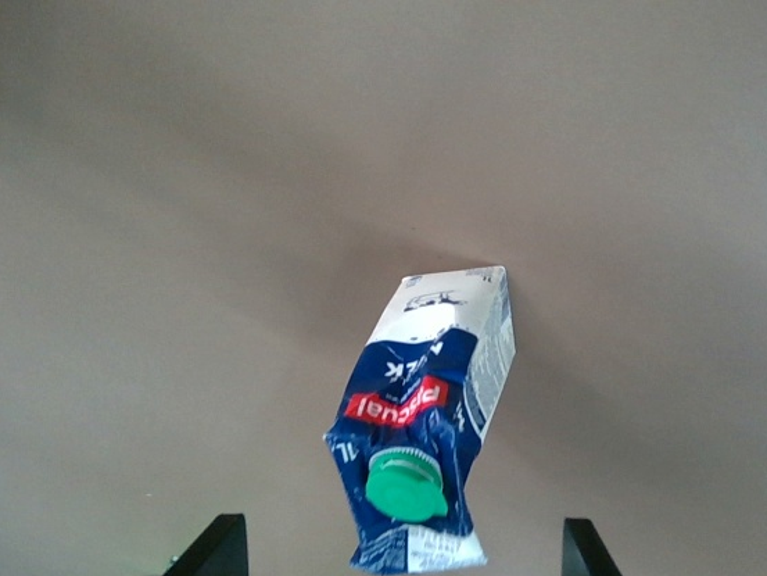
breadth of the cap: 1.2 inches
camera range to the cap: 8.4 inches
